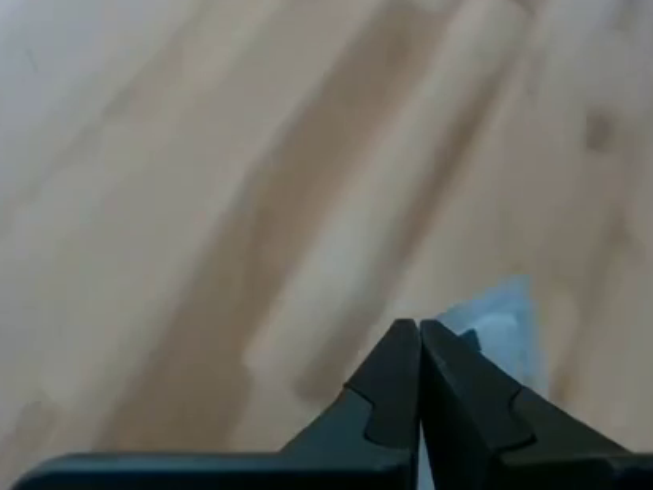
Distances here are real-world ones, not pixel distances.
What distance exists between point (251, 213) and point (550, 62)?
0.214 metres

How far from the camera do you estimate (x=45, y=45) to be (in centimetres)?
25.2

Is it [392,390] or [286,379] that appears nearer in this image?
[392,390]

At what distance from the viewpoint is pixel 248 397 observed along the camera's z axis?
0.701ft

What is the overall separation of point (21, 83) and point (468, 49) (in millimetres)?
233

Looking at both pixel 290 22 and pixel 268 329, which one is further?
pixel 290 22

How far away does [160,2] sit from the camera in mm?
273

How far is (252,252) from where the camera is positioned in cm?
23.5

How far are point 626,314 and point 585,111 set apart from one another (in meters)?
0.128

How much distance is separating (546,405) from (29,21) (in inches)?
11.10

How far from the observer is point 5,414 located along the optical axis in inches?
7.75

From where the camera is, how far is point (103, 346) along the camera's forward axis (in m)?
0.211

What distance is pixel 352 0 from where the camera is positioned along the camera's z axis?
11.75 inches

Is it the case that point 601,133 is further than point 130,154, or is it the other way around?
point 601,133

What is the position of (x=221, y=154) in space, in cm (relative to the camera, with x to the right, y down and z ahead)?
(-4.9, -4.3, 25.0)

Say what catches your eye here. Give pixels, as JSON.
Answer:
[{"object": "pale flat packet", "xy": [498, 322]}]

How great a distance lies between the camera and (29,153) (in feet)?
0.765

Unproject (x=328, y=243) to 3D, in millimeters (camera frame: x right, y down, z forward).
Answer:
(2, -1, 244)
